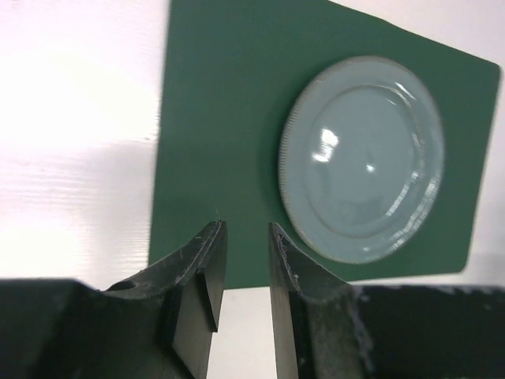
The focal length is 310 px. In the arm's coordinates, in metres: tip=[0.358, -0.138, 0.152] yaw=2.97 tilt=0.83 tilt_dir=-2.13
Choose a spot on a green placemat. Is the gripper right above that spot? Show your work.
Green placemat: at (242, 58)
Going straight down, the gripper lands at: (193, 190)
Gap right in the image ≈ 0.046 m
Gap up in the image ≈ 0.118 m
Image right, in the arm's axes = (cos(yaw), sin(yaw)) = (cos(2.97), sin(2.97)) = (-0.985, 0.171)
Image up, in the arm's axes = (-sin(yaw), cos(yaw)) = (-0.171, -0.985)
Move = gap right · image right + gap up · image up = 0.046 · (-0.985, 0.171) + 0.118 · (-0.171, -0.985) = (-0.065, -0.108) m
Target = tip + move = (0.358, -0.138) + (-0.065, -0.108) = (0.293, -0.246) m
Length of the move = √((-0.065)² + (-0.108)²) = 0.126 m
Lined up (within 0.02 m)? 0.126 ≥ 0.02, so no
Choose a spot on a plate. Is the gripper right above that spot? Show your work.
Plate: at (361, 153)
Going straight down, the gripper lands at: (193, 190)
Gap right in the image ≈ 0.180 m
Gap up in the image ≈ 0.034 m
Image right, in the arm's axes = (cos(yaw), sin(yaw)) = (cos(2.97), sin(2.97)) = (-0.985, 0.171)
Image up, in the arm's axes = (-sin(yaw), cos(yaw)) = (-0.171, -0.985)
Move = gap right · image right + gap up · image up = 0.180 · (-0.985, 0.171) + 0.034 · (-0.171, -0.985) = (-0.183, -0.003) m
Target = tip + move = (0.358, -0.138) + (-0.183, -0.003) = (0.175, -0.141) m
Length of the move = √((-0.183)² + (-0.003)²) = 0.183 m
Lined up (within 0.02 m)? 0.183 ≥ 0.02, so no
